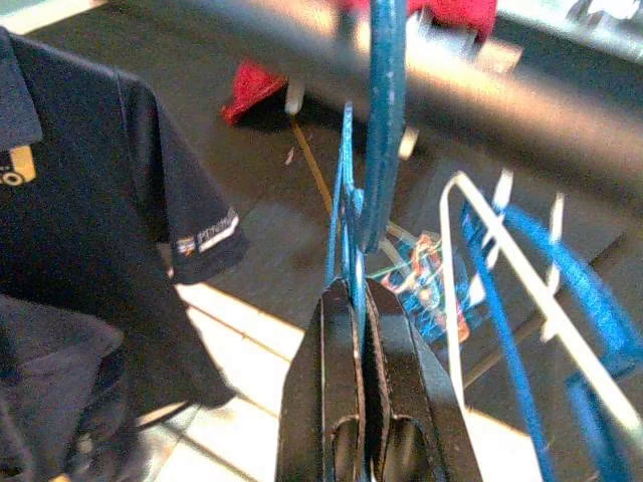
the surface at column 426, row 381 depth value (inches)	2.8
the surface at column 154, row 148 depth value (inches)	14.9
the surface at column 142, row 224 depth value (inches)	16.0
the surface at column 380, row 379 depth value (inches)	2.8
